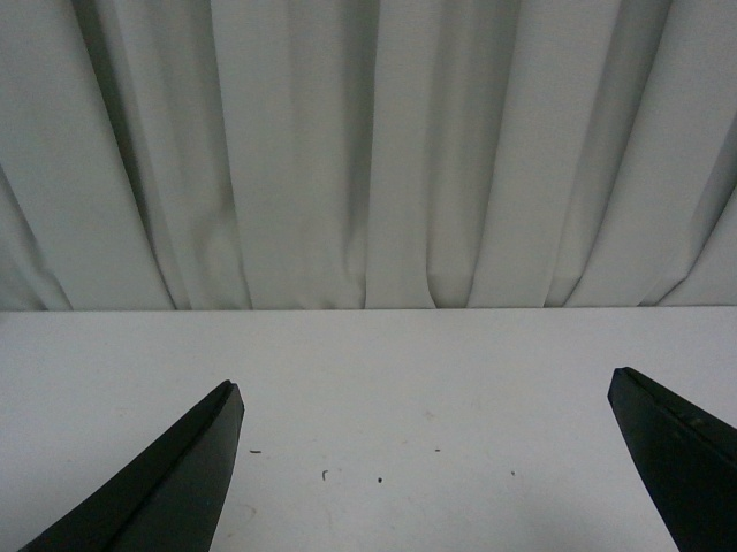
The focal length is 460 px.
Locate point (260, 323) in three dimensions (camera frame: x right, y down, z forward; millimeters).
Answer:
(-136, 53, 577)

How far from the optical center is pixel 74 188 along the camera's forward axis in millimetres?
484

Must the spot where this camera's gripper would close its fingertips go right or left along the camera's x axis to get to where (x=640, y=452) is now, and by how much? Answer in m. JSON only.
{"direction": "right", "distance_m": 0.045}

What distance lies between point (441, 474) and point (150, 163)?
417mm

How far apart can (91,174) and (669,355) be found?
0.66 metres

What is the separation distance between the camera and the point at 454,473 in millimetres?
386

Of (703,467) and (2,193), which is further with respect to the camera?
(2,193)

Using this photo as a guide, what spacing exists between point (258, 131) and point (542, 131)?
10.78 inches

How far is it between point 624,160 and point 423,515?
15.74 inches

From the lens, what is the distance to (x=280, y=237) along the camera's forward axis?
0.52 metres

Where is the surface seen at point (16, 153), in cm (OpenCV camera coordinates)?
(-35.6, -13.0, 45.9)

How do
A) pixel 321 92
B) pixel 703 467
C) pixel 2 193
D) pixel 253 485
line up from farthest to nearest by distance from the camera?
1. pixel 2 193
2. pixel 321 92
3. pixel 253 485
4. pixel 703 467

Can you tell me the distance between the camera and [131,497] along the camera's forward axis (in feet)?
0.23

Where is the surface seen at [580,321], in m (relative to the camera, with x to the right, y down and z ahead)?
(0.266, 0.050, 0.574)

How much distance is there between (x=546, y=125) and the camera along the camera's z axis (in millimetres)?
437

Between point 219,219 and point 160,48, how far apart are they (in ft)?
0.59

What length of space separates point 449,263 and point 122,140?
15.22 inches

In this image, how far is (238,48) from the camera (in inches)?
15.60

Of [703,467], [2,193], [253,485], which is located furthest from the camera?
[2,193]

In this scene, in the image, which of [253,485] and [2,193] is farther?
[2,193]

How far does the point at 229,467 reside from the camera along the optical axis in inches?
3.73

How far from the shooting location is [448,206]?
509mm

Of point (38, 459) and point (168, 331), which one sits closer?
point (38, 459)

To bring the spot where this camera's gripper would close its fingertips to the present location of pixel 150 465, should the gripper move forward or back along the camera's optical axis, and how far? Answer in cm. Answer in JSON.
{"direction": "back", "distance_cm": 2.4}

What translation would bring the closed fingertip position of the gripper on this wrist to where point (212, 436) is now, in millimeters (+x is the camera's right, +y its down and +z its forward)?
(-38, 7, -13)

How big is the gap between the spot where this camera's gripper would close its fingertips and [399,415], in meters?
0.36

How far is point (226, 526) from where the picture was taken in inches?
13.68
